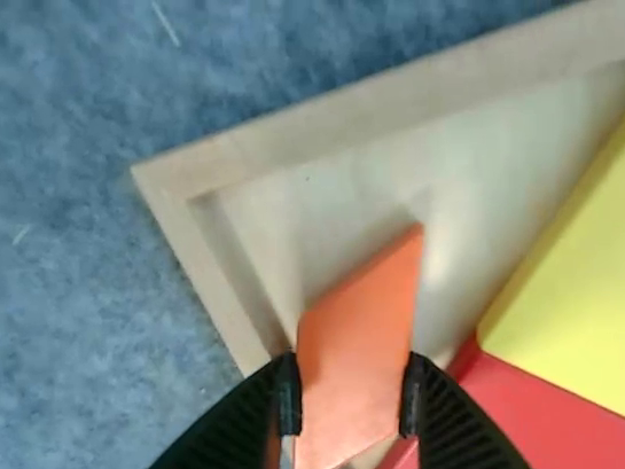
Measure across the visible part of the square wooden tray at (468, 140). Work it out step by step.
True span ≈ 4.9 cm
Opposite edges: (418, 60), (500, 283)
Span in pixels = √((500 - 418)² + (283 - 60)²) = 238 px
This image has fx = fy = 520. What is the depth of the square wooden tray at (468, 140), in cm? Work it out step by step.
Depth = focal length × true span / span in pixels = 520 × 4.9 / 238 = 10.7 cm
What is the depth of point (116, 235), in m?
0.121
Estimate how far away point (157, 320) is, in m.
0.131
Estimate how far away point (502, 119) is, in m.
0.097
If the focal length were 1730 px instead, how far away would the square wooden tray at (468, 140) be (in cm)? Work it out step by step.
Depth = focal length × true span / span in pixels = 1730 × 4.9 / 238 = 35.6 cm
